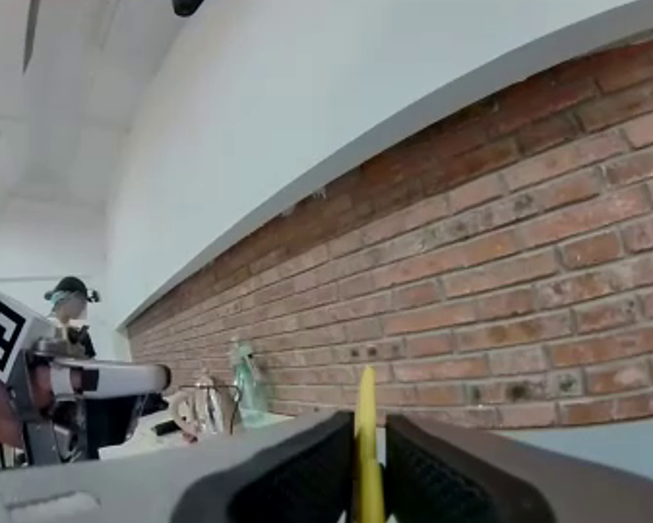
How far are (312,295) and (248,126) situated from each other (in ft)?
1.804

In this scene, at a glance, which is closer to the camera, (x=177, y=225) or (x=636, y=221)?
(x=636, y=221)

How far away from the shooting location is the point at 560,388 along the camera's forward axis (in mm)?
402

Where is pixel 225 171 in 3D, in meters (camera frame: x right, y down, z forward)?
(-0.341, -0.302, 0.964)

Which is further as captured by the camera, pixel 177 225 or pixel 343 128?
pixel 177 225

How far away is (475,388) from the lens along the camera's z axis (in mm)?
519

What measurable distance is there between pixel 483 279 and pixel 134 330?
3322mm

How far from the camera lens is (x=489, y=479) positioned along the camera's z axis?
5.5cm

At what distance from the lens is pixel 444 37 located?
1.402ft

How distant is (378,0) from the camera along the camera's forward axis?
0.525 meters

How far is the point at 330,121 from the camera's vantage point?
62.1 centimetres

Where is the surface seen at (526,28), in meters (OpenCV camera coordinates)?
(0.298, -0.375, 0.328)

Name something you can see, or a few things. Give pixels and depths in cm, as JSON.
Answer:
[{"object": "knife", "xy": [367, 452], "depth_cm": 10.0}]

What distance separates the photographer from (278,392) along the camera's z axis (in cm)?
100.2

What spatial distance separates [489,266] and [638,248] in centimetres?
26.9

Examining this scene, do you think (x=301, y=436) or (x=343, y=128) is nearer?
(x=301, y=436)

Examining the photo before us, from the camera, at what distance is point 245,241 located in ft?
3.693

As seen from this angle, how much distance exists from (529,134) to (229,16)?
1296 millimetres
